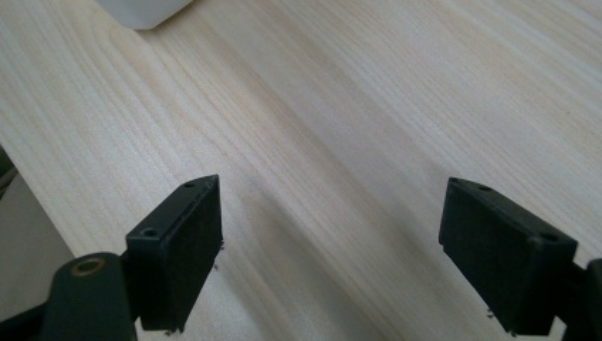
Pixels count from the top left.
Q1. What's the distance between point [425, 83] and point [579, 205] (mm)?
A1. 75 mm

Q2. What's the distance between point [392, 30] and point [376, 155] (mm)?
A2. 58 mm

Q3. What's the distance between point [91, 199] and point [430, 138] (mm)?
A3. 144 mm

